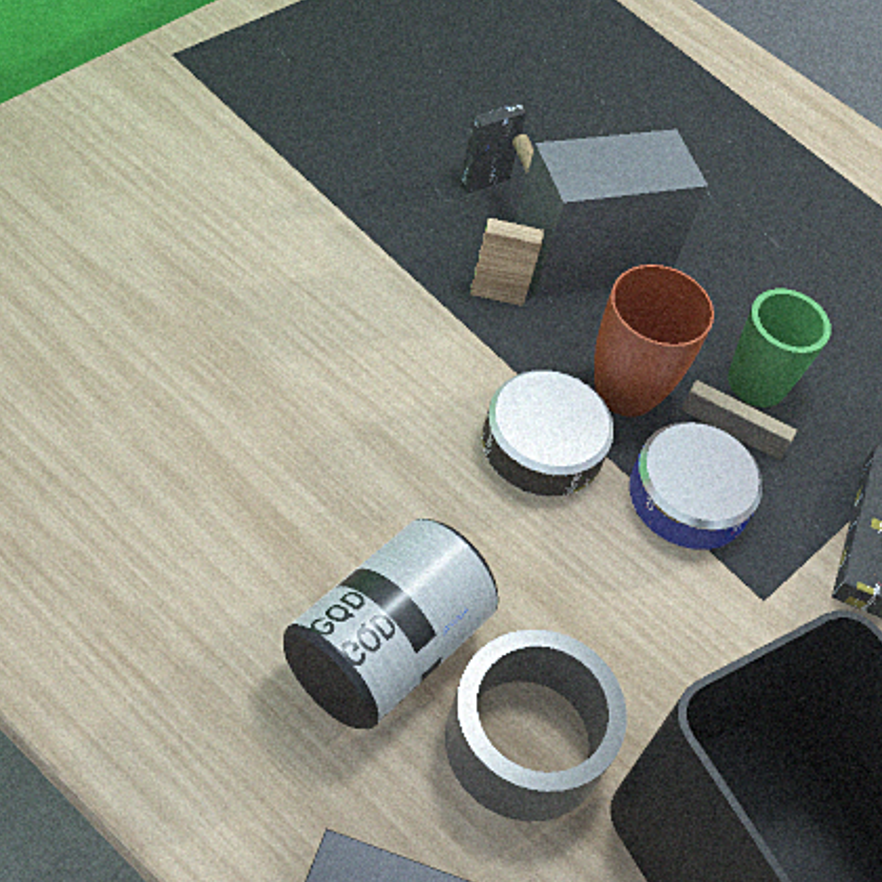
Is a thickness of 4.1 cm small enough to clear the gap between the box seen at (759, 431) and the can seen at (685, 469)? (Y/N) N
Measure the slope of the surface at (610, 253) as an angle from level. 90 degrees
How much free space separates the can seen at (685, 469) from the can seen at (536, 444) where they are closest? 2.0 cm
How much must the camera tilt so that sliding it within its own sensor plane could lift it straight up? 54 degrees
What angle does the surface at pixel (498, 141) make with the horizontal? 90 degrees
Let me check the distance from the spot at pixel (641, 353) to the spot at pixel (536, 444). 9.0 cm
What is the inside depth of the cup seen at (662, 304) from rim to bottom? 9.0 cm
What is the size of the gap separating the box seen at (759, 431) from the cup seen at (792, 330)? 2.1 cm
